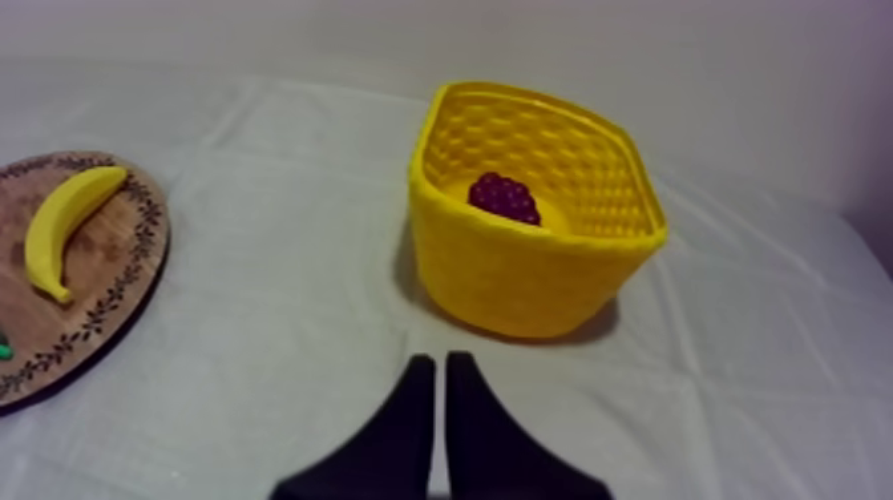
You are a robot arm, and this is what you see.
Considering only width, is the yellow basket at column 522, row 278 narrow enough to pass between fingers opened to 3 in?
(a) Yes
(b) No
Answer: (b) No
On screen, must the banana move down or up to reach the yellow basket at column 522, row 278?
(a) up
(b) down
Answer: (b) down
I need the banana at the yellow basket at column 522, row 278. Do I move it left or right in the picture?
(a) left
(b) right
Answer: (b) right
